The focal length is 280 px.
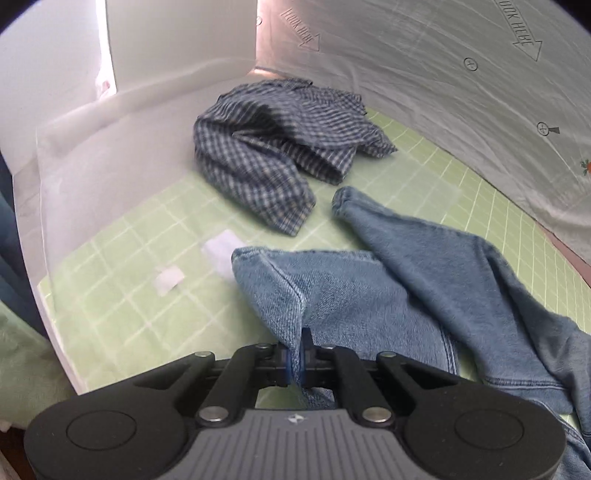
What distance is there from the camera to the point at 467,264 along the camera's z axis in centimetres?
27.8

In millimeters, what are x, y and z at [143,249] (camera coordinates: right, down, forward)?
(-155, -21, 255)

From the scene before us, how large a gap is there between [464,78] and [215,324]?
59.6cm

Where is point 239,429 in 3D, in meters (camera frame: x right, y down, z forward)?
(-0.012, 0.036, 0.055)

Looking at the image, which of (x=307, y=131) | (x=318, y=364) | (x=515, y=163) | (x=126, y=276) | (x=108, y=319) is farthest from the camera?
(x=515, y=163)

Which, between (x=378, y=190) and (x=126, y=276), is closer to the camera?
(x=126, y=276)

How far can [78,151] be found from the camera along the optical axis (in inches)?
13.31

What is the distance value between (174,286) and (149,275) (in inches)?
1.21

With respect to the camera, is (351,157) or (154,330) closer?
(154,330)

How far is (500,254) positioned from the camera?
0.283 meters

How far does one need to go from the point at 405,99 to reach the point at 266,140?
37.1 cm

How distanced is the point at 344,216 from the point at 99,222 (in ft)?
0.950

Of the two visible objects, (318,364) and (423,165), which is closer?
(318,364)

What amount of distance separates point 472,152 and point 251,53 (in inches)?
22.74

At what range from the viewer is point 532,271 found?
0.327 m

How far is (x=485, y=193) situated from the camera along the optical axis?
16.50 inches

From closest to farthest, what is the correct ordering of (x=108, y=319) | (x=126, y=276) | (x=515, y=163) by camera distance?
(x=108, y=319) < (x=126, y=276) < (x=515, y=163)

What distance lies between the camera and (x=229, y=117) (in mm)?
301

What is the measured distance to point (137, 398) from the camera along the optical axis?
61 millimetres

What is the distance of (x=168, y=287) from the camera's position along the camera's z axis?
0.237 meters

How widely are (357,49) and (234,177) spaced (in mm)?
468

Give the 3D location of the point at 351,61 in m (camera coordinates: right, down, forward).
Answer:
(0.133, -0.478, 0.489)

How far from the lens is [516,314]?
0.254m
